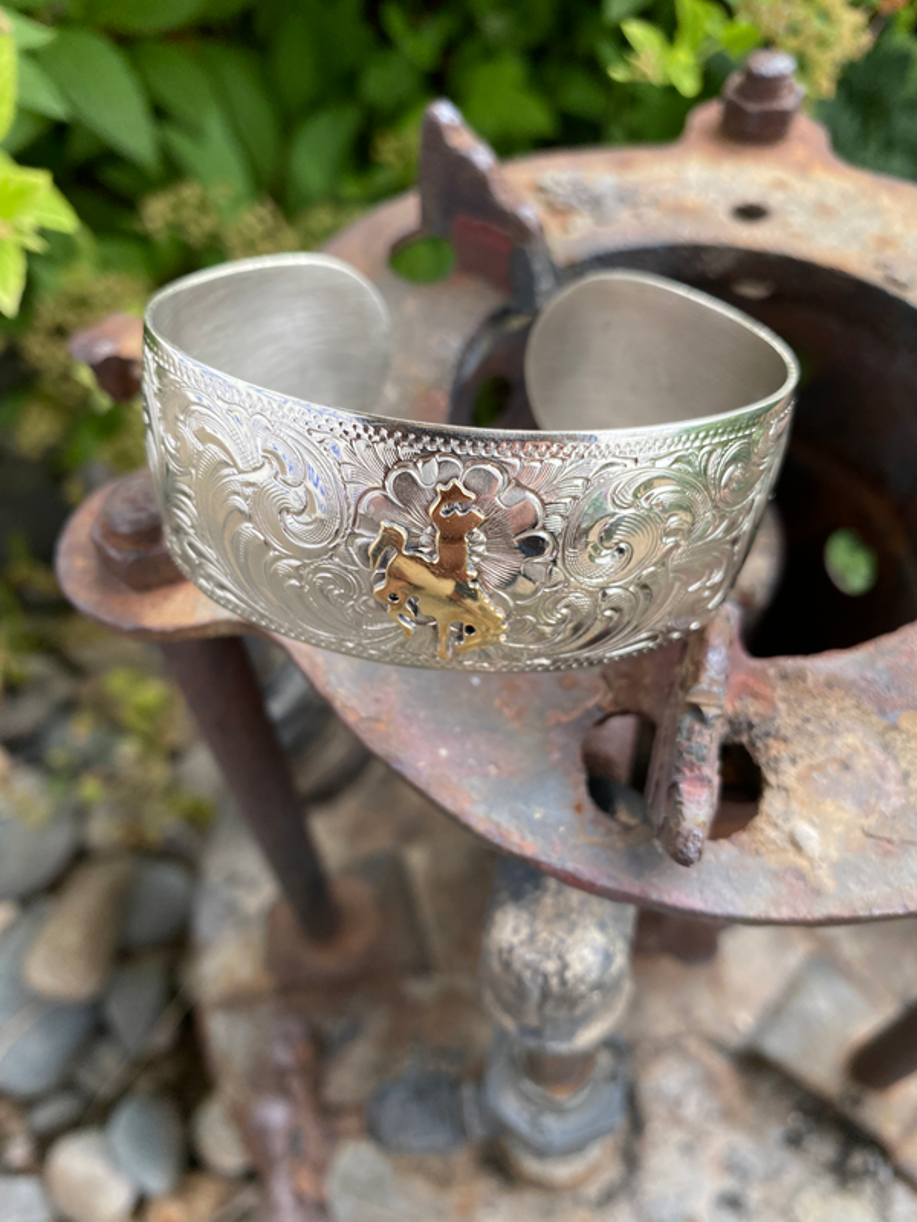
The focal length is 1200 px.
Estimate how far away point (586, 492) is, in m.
0.118
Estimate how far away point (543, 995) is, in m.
0.152
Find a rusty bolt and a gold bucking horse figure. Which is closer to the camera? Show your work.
Rusty bolt: at (133, 535), depth ~ 14.8 cm
Gold bucking horse figure: at (437, 576), depth ~ 12.1 cm
Comparison: 12.1 < 14.8
Answer: gold bucking horse figure
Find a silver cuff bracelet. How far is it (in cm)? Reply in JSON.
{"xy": [460, 492], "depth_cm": 11.7}
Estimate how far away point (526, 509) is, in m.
0.118
